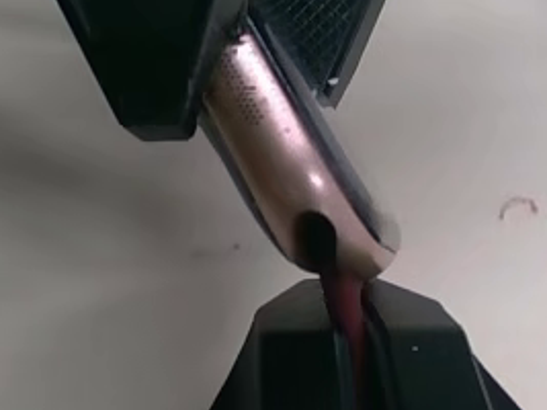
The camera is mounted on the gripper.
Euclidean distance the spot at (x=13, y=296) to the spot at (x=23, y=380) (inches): 0.5
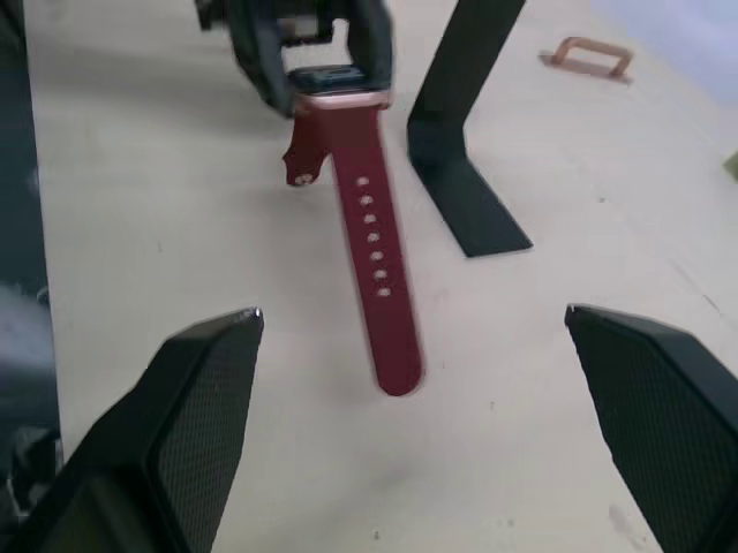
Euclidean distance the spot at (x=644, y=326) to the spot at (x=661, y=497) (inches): 1.1
